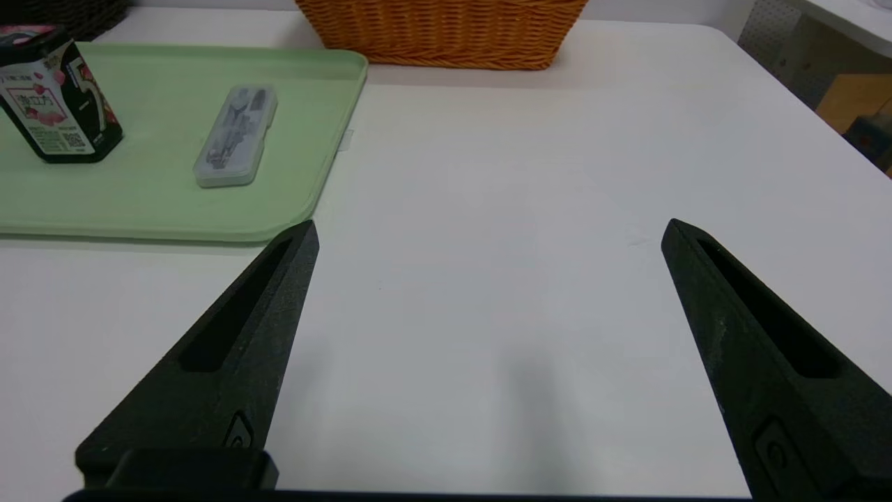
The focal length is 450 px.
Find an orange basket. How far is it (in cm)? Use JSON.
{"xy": [446, 31], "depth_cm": 41.3}
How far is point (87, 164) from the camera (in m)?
0.311
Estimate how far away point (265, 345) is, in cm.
8.5
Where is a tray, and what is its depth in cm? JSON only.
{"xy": [293, 203], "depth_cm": 28.6}
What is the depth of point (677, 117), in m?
0.379
